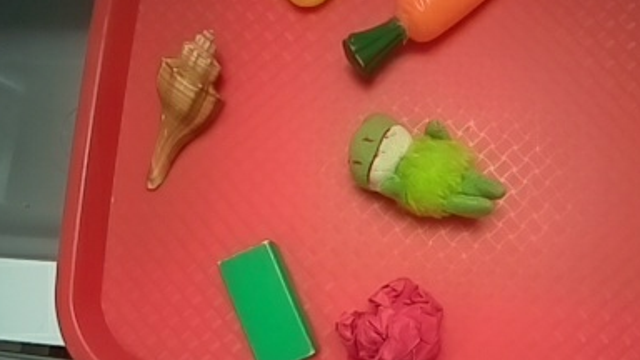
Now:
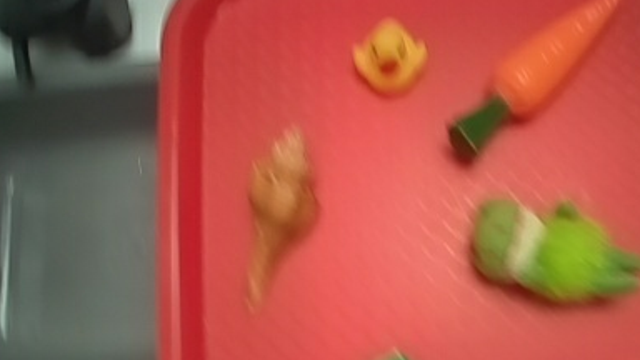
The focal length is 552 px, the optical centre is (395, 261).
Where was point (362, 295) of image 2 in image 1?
[250, 191]
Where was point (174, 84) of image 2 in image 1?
out of view
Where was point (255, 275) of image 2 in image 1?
[160, 161]
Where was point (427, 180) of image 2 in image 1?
[325, 93]
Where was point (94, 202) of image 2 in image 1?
[39, 83]
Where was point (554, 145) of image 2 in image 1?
[449, 74]
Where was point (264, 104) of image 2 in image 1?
[192, 7]
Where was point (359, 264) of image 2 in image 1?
[252, 162]
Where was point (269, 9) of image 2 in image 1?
out of view
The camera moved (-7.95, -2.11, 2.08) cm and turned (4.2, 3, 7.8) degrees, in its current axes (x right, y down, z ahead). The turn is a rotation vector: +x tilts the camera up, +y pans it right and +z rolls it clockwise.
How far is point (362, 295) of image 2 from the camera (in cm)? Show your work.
Same point in image 1: (250, 191)
Lens distortion: small
Corrected for the turn = (250, 191) rotated by (-4.2, -3, -7.8) degrees = (214, 253)
Shift in x = 214 - 362 = -148 px
Pixels from centre = 214 - 395 = -181 px
Depth = (focal length * move right - pixels from centre * move ahead) / shift = (552 * (-7.95) - (-181) * 2.08) / (-148) = (-4388.4 - (-376.48)) / (-148) = -4011.92 / (-148) = 27.1 cm
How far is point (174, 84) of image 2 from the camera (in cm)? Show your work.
Same point in image 1: out of view, so can't triangulate
Estimated depth ~ 27.2 cm
